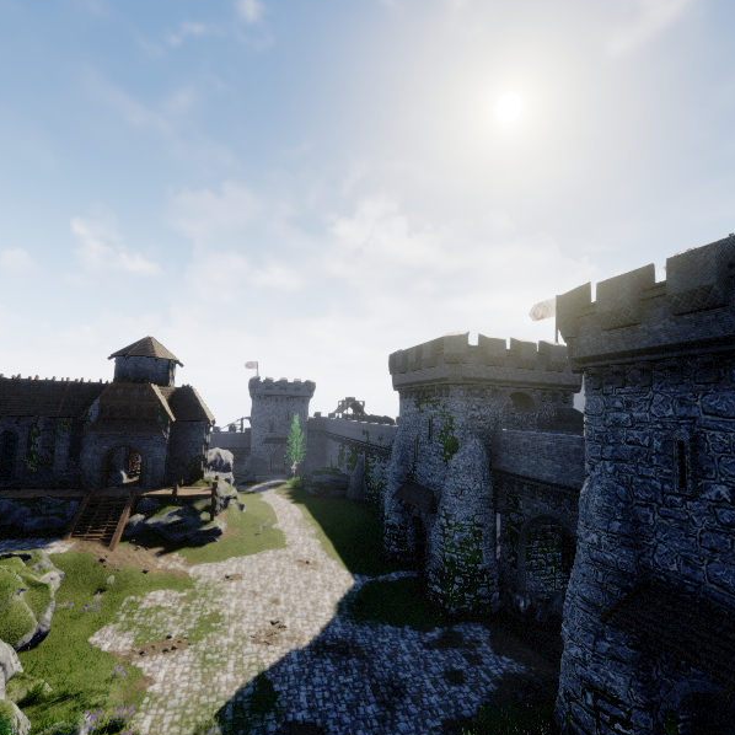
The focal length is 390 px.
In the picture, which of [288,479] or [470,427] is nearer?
[470,427]

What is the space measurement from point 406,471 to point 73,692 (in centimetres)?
2326

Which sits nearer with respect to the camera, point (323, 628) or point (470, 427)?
point (323, 628)

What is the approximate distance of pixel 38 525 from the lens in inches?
1057

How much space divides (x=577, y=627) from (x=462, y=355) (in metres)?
15.1

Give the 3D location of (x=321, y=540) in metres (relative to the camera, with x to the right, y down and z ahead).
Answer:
(-4.10, 15.39, 34.45)

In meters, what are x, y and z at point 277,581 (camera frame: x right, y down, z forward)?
(-5.97, 14.21, 25.54)

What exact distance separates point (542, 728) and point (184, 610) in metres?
18.1

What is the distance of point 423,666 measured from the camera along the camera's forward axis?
59.4ft

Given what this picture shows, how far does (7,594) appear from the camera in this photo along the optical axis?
59.7 ft

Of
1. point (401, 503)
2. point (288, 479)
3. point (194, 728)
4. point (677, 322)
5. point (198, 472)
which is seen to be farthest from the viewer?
point (288, 479)

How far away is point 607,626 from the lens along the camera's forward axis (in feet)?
45.1

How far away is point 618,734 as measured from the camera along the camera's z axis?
12.9m

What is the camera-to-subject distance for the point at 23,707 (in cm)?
1345

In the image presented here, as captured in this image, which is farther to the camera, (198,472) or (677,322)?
(198,472)

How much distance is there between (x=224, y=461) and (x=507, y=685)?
36889 mm

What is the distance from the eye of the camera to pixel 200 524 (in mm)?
31461

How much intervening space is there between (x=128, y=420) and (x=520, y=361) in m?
32.0

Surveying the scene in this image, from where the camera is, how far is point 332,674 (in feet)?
55.3

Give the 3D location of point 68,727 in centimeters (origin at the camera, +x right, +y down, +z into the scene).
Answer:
(-813, 978, 1038)

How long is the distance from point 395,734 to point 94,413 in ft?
105

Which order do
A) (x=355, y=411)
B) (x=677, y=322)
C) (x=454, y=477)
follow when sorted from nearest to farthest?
1. (x=677, y=322)
2. (x=454, y=477)
3. (x=355, y=411)

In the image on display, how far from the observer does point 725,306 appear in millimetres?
11414
